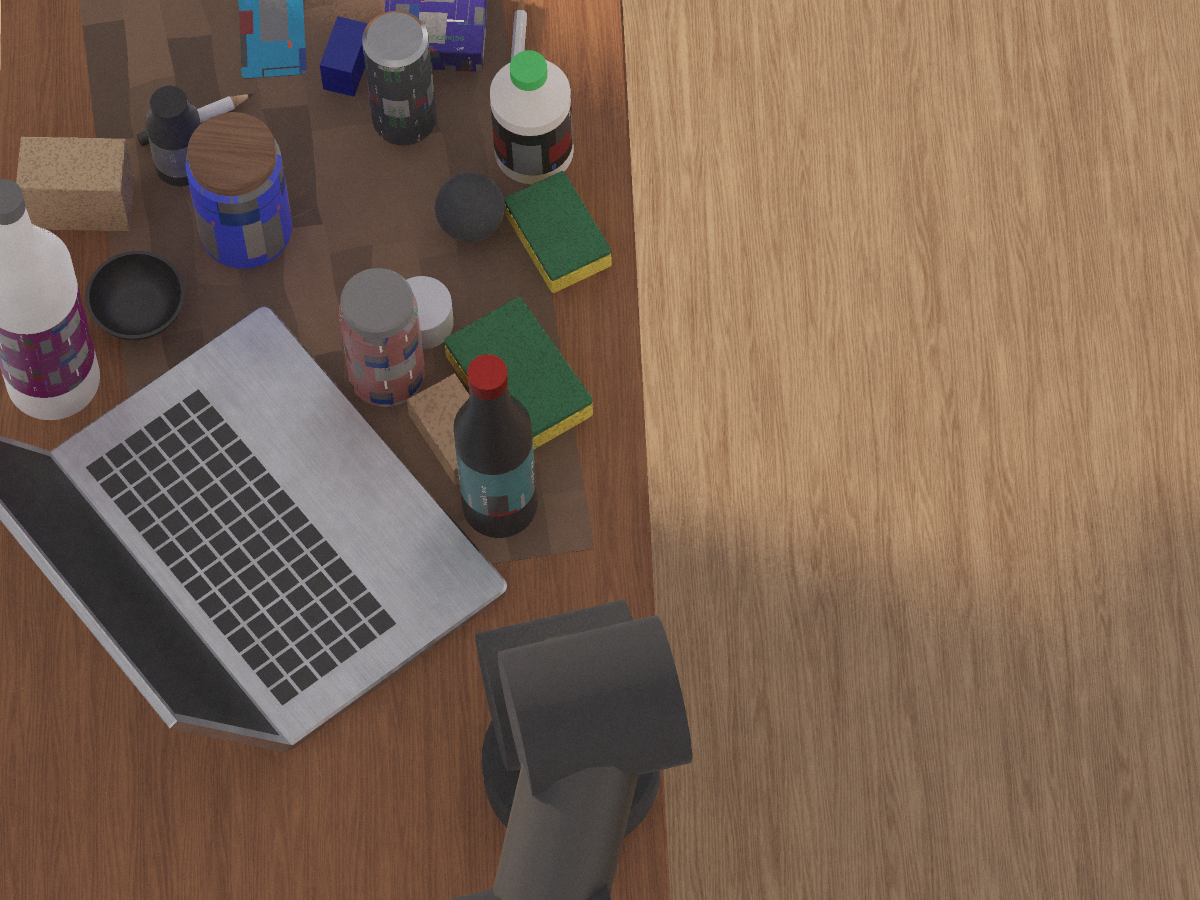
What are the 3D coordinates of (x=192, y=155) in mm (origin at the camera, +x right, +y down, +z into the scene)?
(-323, -233, 3762)

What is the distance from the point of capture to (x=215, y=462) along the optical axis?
377.9 centimetres

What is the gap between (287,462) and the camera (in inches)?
148.78

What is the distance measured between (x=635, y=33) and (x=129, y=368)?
1.227m

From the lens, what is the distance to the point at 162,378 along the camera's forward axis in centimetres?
381.4

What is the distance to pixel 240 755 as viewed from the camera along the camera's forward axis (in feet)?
12.084

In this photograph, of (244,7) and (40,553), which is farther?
(244,7)

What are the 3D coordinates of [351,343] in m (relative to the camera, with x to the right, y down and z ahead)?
(-0.195, -0.083, 3.725)

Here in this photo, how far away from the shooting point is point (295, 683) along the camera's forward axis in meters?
3.694

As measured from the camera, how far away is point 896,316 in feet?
15.668

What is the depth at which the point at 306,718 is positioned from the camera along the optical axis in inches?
144.96

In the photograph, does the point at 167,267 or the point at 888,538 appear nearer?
the point at 167,267

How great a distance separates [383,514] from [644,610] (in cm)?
22.1

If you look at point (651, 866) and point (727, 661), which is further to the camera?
point (727, 661)

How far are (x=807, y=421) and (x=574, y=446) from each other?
961 mm

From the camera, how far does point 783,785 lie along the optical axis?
14.949 feet

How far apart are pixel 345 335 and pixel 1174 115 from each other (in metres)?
1.413

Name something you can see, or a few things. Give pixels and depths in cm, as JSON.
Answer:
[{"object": "laptop", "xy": [246, 541], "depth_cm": 374.9}, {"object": "bowl", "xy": [135, 295], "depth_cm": 385.7}]
